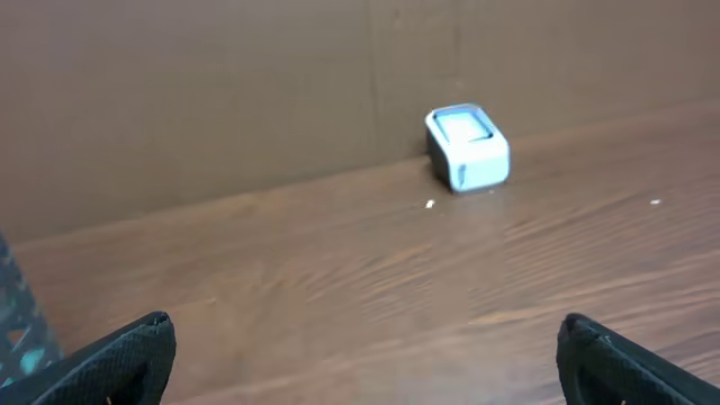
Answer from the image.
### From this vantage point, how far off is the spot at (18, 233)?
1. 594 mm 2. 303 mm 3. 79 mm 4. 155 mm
1

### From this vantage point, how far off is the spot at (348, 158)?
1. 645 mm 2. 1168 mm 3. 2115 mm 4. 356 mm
1

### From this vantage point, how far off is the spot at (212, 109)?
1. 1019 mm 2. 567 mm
2

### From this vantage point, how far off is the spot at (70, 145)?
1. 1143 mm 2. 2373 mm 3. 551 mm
3

